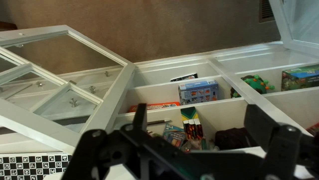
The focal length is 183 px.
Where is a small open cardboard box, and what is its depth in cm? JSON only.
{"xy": [189, 115], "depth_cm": 65.3}
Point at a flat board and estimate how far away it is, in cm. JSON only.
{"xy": [32, 164], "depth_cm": 56.8}
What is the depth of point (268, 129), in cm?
12.6
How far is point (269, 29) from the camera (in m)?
1.281
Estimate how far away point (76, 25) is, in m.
1.268
